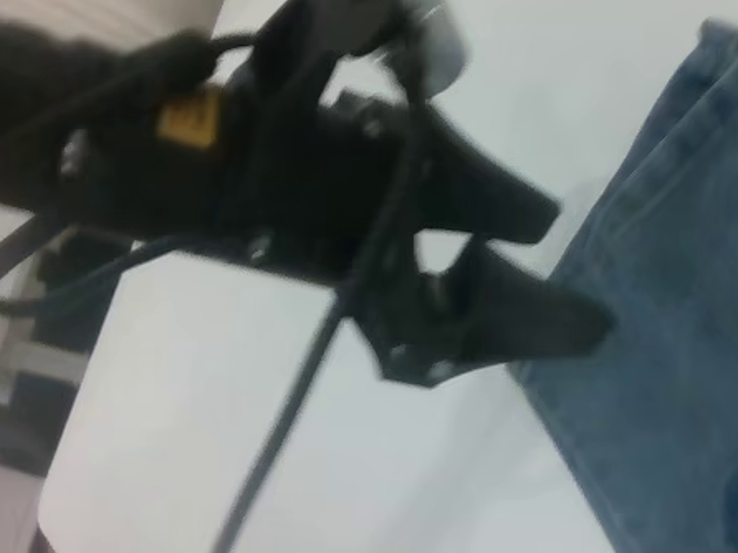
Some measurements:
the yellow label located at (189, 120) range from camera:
11.8 inches
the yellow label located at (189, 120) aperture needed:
0.7 inches
